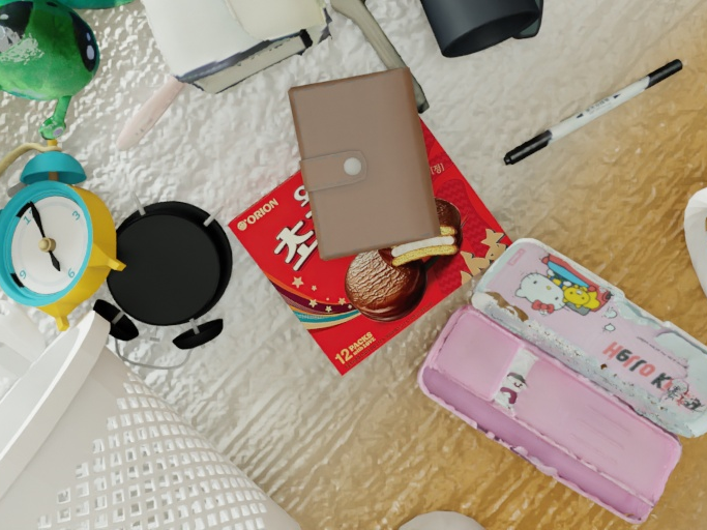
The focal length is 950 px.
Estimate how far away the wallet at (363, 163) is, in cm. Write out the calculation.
Opposite edges: (349, 76), (379, 249)
Real size ≈ 12.0 cm
Apparent size = √((379 - 349)² + (249 - 76)²) = 176 px
Depth = focal length × real size / apparent size = 950 × 12.0 / 176 = 64.8 cm
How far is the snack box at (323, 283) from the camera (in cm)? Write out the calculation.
Opposite edges: (283, 299), (460, 170)
Real size ≈ 15.7 cm
Apparent size = √((460 - 283)² + (299 - 170)²) = 219 px
Depth = focal length × real size / apparent size = 950 × 15.7 / 219 = 68.1 cm
